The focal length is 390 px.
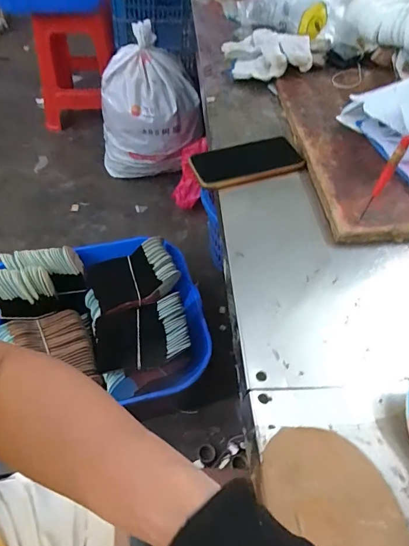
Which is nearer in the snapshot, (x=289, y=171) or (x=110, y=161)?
(x=289, y=171)

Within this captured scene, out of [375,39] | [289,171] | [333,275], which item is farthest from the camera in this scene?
[375,39]

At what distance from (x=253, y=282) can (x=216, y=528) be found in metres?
0.30

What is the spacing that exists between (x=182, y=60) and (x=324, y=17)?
2.931 feet

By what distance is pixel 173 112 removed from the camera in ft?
4.68

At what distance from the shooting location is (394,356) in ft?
1.29

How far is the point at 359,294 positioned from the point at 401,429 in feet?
0.50

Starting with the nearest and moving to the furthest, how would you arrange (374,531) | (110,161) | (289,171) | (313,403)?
(374,531) < (313,403) < (289,171) < (110,161)

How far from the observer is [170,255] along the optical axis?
3.580 ft

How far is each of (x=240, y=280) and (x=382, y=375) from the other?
0.578 feet

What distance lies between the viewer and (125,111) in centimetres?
142.2

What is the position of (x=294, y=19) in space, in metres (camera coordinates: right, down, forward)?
(0.178, -0.503, 0.795)

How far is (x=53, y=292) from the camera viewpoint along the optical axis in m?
1.08

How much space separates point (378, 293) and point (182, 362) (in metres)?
0.65

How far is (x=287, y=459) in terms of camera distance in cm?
32.5

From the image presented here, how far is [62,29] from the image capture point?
66.63 inches

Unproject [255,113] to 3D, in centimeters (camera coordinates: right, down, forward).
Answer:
(8.3, -26.1, 64.7)

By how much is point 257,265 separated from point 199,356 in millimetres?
580

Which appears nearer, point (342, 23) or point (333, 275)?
point (333, 275)

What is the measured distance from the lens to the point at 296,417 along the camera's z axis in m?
0.35

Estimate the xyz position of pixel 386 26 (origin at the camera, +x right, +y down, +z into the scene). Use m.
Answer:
(0.307, -0.414, 0.676)

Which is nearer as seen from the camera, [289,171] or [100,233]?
[289,171]

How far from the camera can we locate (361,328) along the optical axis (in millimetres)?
416
